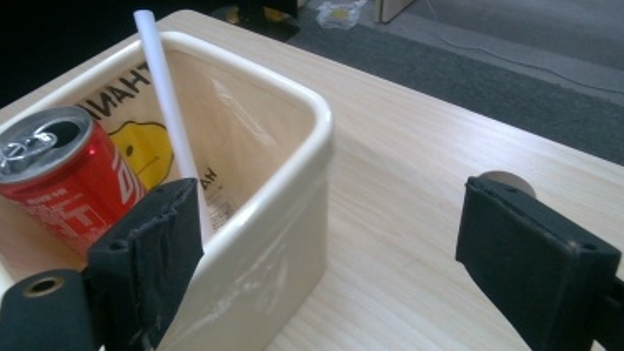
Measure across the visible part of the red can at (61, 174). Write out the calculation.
Real size ≈ 5.2 cm
Edge pixels: (27, 211), (102, 132)
Size in the image = sqrt((102 - 27)^2 + (211 - 132)^2) = 109 px
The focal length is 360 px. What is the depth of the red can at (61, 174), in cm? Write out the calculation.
Distance from the camera = focal length * real size / size in the image = 360 * 5.2 / 109 = 17.2 cm
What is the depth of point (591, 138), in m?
1.143
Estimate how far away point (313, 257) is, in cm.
23.7
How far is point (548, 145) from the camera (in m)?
0.338
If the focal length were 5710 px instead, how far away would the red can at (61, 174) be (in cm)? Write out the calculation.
Distance from the camera = focal length * real size / size in the image = 5710 * 5.2 / 109 = 272.4 cm
